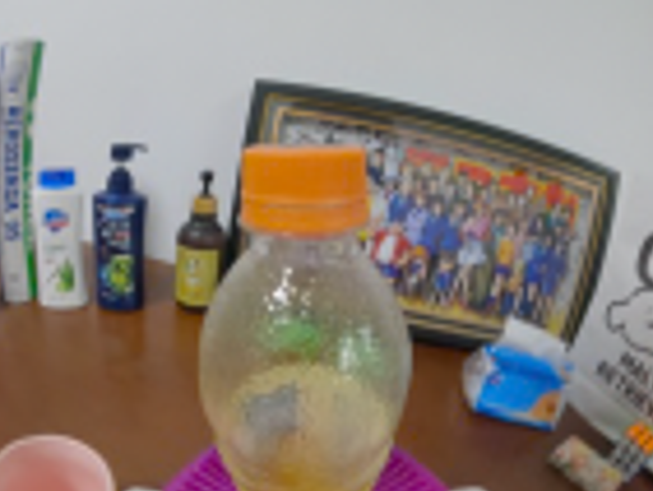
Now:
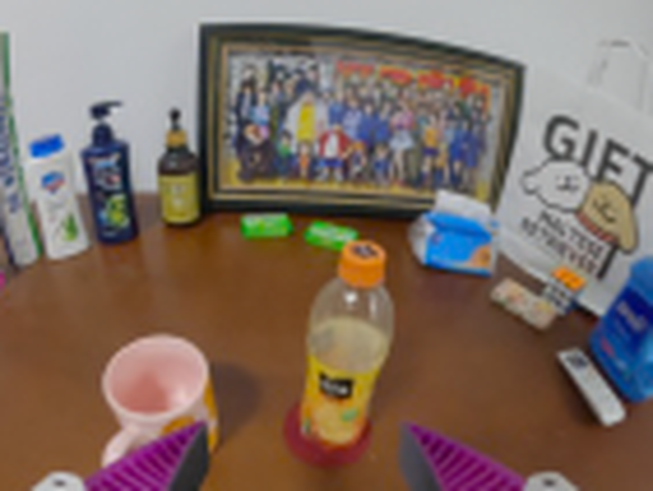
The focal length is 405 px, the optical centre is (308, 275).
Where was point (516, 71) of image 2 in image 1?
[608, 180]
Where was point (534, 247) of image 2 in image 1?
[609, 398]
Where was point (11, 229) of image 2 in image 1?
[5, 258]
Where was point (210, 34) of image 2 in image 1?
[266, 93]
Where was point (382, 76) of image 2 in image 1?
[457, 171]
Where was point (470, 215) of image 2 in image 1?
[540, 352]
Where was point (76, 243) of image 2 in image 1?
[71, 295]
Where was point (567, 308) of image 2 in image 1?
[635, 474]
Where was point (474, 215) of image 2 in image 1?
[546, 353]
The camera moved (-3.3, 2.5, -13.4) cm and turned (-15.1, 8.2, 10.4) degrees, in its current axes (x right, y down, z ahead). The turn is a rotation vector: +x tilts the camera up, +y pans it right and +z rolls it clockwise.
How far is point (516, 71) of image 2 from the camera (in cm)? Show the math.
Match in image 1: (608, 180)
Lens distortion: too large to triangulate
Depth by eye ≈ 65.5 cm
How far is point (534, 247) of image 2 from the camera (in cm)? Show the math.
Match in image 1: (609, 398)
Lens distortion: too large to triangulate
Depth by eye ≈ 65.1 cm
